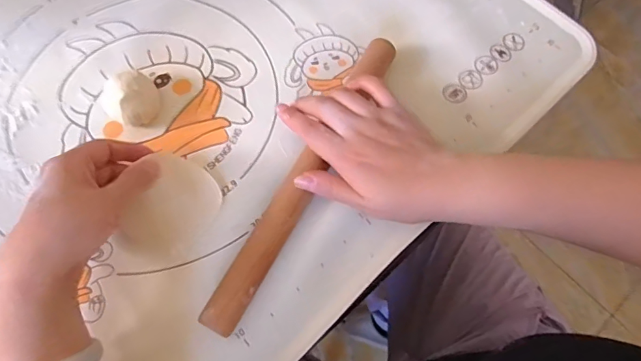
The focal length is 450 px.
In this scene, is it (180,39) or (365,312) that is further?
(365,312)

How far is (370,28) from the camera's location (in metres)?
0.428

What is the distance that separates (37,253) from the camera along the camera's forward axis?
24.8cm

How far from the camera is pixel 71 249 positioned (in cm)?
26.7

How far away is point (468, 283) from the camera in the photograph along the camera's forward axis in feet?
1.746

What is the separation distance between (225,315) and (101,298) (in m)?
0.099

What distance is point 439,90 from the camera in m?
0.404

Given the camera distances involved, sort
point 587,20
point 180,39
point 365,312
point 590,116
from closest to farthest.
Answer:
point 180,39 → point 365,312 → point 590,116 → point 587,20

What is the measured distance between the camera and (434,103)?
398 mm

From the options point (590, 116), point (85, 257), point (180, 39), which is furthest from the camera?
point (590, 116)

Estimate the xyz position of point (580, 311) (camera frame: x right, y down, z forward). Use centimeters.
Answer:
(62.6, 31.5, 109.7)

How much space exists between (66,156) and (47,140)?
11.1cm

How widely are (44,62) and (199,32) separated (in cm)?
13.7

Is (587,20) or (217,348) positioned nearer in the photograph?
(217,348)

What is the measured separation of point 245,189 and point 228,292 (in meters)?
0.089

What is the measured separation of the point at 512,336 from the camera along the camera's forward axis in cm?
48.3

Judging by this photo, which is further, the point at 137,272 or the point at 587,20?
the point at 587,20

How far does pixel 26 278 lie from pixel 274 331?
0.524 ft

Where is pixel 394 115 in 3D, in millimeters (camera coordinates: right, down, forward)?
(56, -49, 342)

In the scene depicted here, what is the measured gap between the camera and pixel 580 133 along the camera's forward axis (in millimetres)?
1271

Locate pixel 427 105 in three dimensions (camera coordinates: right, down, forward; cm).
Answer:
(9.3, -6.6, 39.7)

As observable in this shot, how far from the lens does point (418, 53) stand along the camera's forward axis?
1.373ft

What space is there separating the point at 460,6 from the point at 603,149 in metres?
1.060
